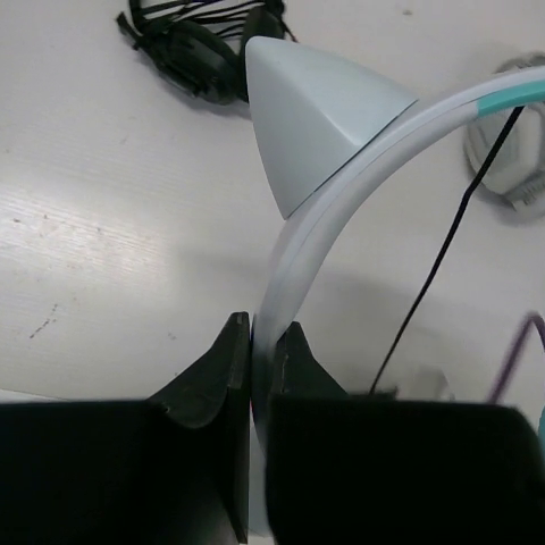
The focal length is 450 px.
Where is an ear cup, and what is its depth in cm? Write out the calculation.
Pixel: (199, 56)
Edges: (169, 30), (238, 94)
Size in the image = √((238 - 169)² + (94 - 30)²) = 94 px
Actual size ≈ 8.7 cm
Distance from the camera = focal length × actual size / size in the image = 450 × 8.7 / 94 = 41.6 cm
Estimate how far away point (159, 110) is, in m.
0.475
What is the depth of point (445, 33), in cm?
58.5
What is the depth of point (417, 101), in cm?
11.3
